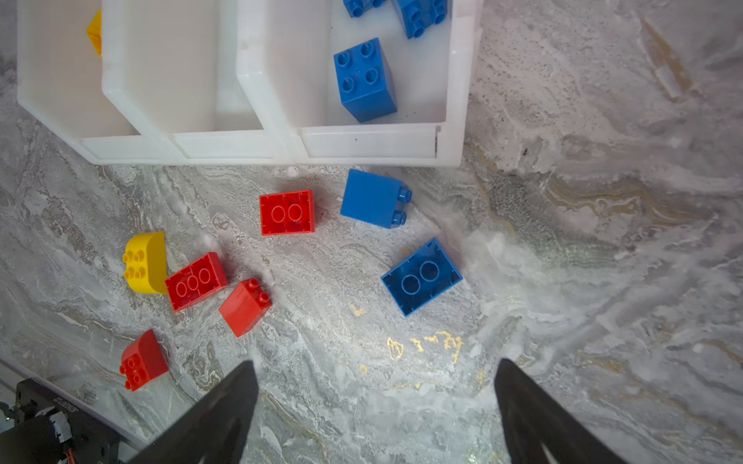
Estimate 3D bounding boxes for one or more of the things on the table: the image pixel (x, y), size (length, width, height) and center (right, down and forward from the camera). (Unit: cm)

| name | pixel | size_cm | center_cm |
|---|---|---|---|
| red toy brick | [289, 213] | [4.9, 3.1, 2.3] | [-6.6, -1.5, 22.2] |
| red toy brick | [242, 310] | [4.2, 3.4, 1.6] | [-11.4, 6.5, 24.4] |

